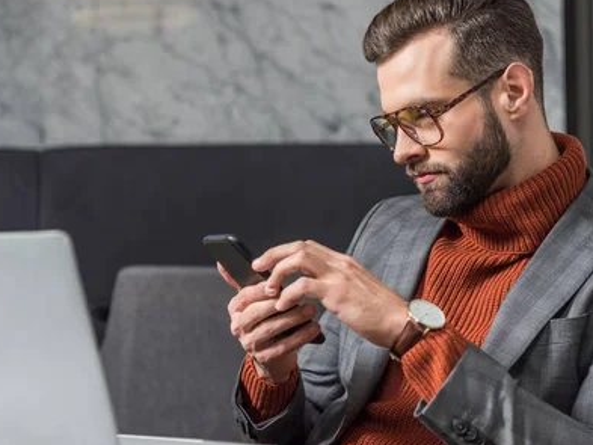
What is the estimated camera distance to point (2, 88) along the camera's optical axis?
3.51 meters

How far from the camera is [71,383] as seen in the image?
1.11 m

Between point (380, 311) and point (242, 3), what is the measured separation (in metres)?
2.24

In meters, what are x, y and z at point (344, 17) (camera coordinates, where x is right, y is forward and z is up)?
(0.14, 3.44, 0.58)

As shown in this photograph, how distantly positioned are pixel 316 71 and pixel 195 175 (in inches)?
22.4

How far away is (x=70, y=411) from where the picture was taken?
1.12m

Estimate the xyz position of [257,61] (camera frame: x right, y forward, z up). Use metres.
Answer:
(-0.11, 3.47, 0.46)

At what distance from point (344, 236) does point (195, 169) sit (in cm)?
41

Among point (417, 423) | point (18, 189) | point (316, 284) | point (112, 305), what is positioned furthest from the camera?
point (18, 189)

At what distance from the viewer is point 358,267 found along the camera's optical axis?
4.52ft

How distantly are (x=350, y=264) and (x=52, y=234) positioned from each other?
430mm

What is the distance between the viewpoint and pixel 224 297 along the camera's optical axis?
256 cm

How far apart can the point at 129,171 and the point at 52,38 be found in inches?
24.4

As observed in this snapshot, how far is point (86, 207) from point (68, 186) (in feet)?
0.25

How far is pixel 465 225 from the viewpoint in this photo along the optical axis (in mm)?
1705

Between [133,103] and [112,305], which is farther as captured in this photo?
[133,103]

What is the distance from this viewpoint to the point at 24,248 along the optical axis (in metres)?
1.06

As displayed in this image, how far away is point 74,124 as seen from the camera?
3496 mm

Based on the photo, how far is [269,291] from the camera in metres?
1.40

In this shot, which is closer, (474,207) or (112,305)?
(474,207)

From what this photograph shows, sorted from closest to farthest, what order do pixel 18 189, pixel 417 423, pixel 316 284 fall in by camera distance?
1. pixel 316 284
2. pixel 417 423
3. pixel 18 189

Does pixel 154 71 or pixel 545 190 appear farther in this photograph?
pixel 154 71

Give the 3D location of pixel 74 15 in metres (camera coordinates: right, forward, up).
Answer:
(-0.63, 3.49, 0.59)
